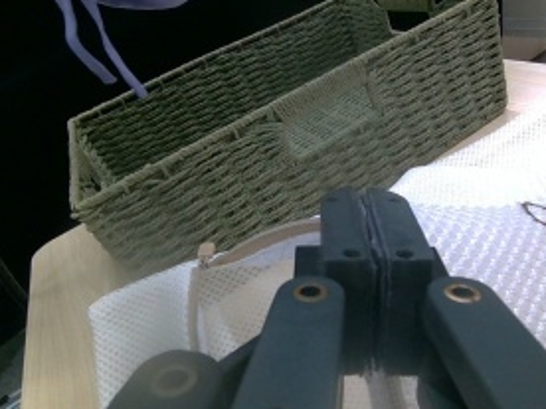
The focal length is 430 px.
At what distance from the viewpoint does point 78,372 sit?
0.347m

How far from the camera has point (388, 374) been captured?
0.264ft

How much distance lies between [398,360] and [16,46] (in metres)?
1.111

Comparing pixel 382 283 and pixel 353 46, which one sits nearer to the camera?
pixel 382 283

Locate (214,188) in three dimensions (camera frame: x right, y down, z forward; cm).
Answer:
(-4.1, -1.2, 31.8)

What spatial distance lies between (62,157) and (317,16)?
0.778 meters

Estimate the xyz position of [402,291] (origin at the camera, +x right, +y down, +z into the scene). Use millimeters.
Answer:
(24, 16, 78)

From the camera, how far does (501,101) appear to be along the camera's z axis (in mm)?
386

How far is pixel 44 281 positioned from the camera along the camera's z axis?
1.588 feet

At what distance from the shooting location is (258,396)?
50mm

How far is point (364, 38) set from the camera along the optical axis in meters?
0.562

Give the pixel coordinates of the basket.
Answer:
[299,117]

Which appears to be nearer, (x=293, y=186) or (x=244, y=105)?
(x=293, y=186)

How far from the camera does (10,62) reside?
0.974m

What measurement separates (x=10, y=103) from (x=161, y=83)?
66.7cm

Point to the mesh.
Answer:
(535, 287)

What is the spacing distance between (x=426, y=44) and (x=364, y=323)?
0.322m

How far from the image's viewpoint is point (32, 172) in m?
1.078

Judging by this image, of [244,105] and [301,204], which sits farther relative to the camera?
[244,105]
